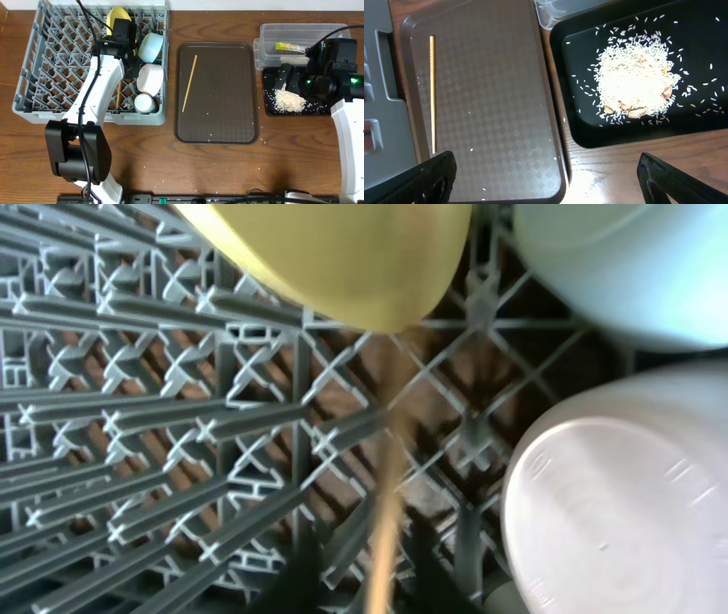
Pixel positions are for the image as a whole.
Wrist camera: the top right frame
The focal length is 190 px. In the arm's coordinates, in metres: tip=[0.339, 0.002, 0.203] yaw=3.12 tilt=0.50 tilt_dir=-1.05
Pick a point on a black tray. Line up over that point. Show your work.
Black tray: at (562, 85)
Where the gripper would land: (580, 122)
Error right in the image ≈ -0.028 m
Error up in the image ≈ 0.059 m
Image right, in the arm's axes = (cos(yaw), sin(yaw)) = (cos(3.12), sin(3.12)) = (-1.000, 0.022)
Image up, in the arm's axes = (-sin(yaw), cos(yaw)) = (-0.022, -1.000)
Move = error right × image right + error up × image up = -0.028 × (-1.000, 0.022) + 0.059 × (-0.022, -1.000) = (0.027, -0.060) m
Goal = tip + move = (0.339, 0.002) + (0.027, -0.060) = (0.366, -0.058) m
Length of the move = √(0.027² + (-0.060)²) = 0.066 m
Already lined up (within 0.02 m)? 0.066 ≥ 0.02, so no
